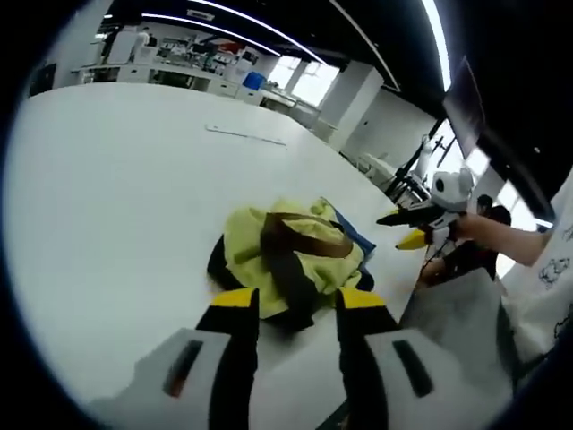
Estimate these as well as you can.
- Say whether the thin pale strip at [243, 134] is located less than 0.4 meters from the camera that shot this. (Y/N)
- N
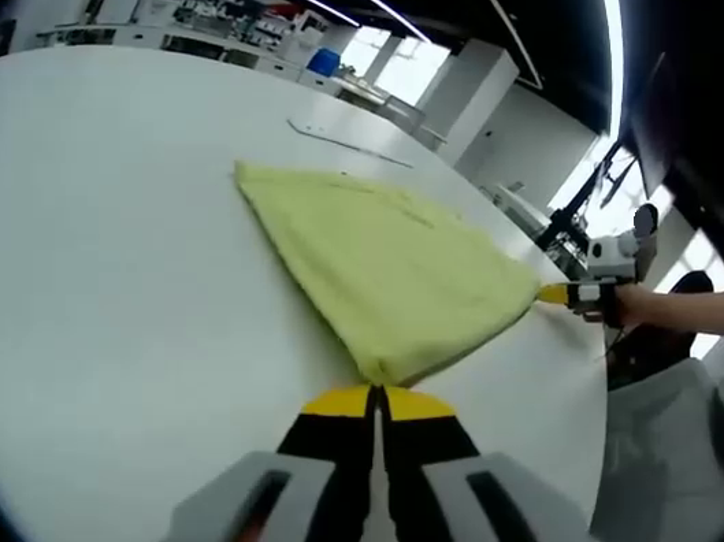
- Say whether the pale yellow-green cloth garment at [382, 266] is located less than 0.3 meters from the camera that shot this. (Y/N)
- Y
